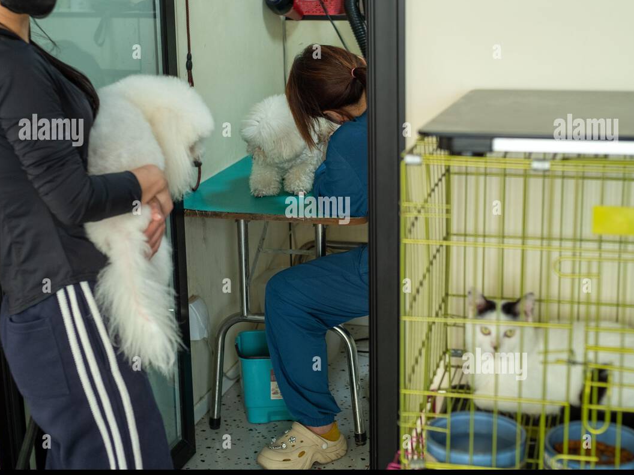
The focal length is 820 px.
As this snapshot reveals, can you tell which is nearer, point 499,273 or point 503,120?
point 503,120

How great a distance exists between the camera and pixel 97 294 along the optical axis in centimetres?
154

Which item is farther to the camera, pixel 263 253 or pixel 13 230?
pixel 263 253

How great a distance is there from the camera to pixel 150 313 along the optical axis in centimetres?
161

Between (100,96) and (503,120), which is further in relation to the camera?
(100,96)

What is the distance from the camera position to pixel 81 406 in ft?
5.02

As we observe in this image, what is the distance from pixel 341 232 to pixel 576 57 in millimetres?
2088

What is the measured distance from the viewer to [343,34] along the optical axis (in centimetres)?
328

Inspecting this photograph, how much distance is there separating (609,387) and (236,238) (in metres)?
1.79

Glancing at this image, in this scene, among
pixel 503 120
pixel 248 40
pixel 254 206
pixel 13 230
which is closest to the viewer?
pixel 503 120

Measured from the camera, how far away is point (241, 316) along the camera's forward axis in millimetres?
2641

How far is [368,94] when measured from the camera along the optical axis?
158 cm

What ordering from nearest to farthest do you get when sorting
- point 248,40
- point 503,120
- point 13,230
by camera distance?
point 503,120 < point 13,230 < point 248,40

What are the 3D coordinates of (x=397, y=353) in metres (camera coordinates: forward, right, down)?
(1.64, 0.16, 0.23)

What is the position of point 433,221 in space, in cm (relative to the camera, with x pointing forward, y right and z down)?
(161, 23, -3)

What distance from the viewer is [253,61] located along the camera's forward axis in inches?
120

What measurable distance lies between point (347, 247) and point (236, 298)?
0.48 metres

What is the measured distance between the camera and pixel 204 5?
2599mm

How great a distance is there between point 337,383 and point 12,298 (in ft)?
5.32

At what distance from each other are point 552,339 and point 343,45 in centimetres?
196

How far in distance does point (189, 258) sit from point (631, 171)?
1.58 metres

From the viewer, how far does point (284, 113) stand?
2525mm

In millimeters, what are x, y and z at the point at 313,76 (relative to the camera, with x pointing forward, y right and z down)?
(2368, -10, -468)
